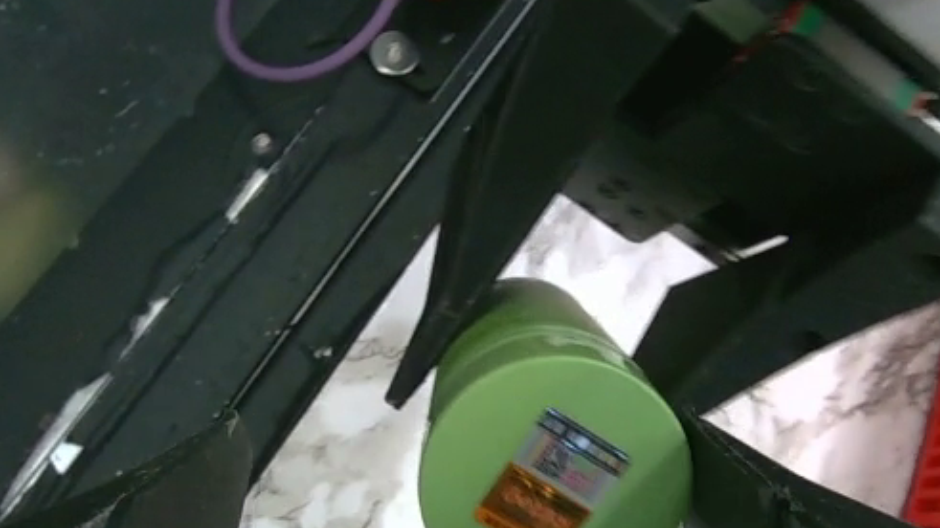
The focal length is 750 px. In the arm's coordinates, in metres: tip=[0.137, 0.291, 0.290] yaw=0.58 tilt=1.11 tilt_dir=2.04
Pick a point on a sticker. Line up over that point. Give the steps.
Sticker: at (544, 496)
Going straight down, the gripper lands at: (456, 441)
Error right in the picture ≈ 0.013 m
Error up in the picture ≈ -0.011 m
Picture right, in the arm's axes = (cos(yaw), sin(yaw)) = (cos(0.58), sin(0.58)) = (0.836, 0.548)
Picture up, in the arm's axes = (-sin(yaw), cos(yaw)) = (-0.548, 0.836)
Move = error right * picture right + error up * picture up = 0.013 * (0.836, 0.548) + (-0.011) * (-0.548, 0.836) = (0.017, -0.002) m
Goal = tip + move = (0.137, 0.291) + (0.017, -0.002) = (0.154, 0.289) m
Length of the move = sqrt(0.017^2 + (-0.002)^2) = 0.017 m
Already lined up (within 0.02 m)? 0.017 < 0.02, so yes
